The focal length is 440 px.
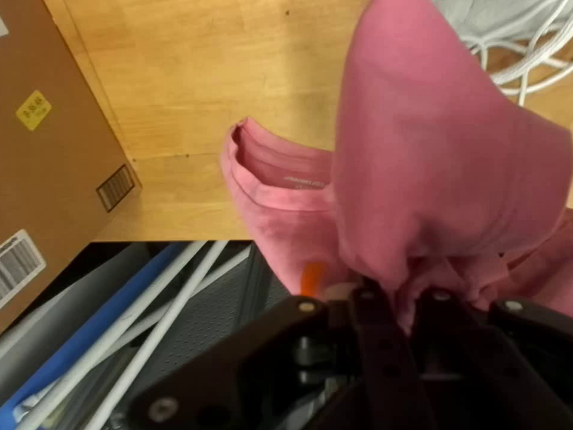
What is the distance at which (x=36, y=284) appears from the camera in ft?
1.604

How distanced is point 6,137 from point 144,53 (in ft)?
0.615

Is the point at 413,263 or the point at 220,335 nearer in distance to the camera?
the point at 413,263

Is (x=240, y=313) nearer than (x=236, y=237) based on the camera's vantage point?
No

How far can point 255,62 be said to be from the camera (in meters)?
0.530

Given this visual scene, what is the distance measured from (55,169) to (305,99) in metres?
0.311

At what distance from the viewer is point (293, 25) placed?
496 mm

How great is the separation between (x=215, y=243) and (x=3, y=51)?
0.960 metres

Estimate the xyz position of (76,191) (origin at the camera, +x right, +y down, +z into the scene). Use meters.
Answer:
(-0.262, -0.029, 0.557)

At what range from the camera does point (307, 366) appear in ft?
0.396

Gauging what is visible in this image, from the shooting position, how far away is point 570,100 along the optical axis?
47.2 cm

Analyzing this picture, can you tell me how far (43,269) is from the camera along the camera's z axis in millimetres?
500

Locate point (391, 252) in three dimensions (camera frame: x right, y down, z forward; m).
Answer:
(0.035, 0.012, 0.142)

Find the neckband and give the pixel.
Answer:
[279,197]

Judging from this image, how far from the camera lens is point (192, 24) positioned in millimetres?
522

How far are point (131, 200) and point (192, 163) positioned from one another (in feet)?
0.453

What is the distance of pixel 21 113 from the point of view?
49.3cm

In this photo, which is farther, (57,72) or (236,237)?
(236,237)
